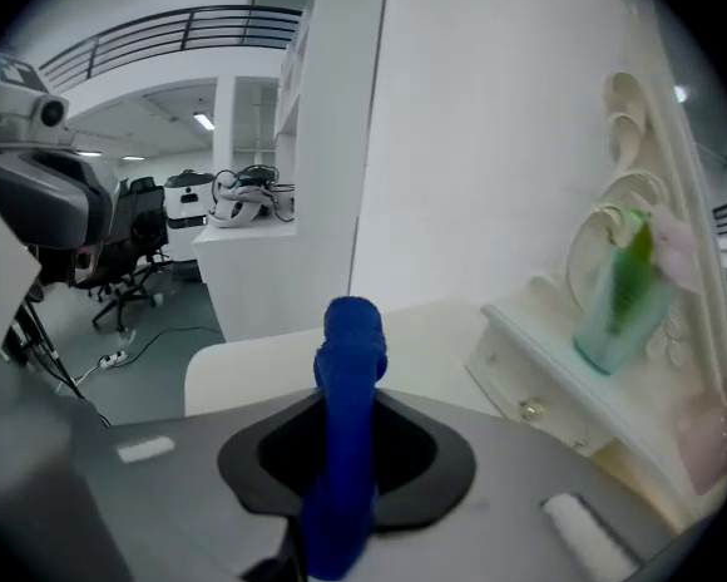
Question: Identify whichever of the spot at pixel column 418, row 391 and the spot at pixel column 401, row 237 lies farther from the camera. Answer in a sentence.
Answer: I'd go with the spot at pixel column 401, row 237.

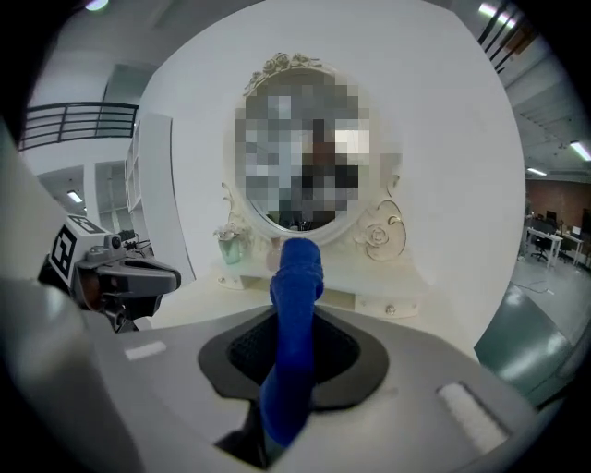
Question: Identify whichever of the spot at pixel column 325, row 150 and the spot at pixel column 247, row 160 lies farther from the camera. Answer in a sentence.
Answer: I'd go with the spot at pixel column 247, row 160.

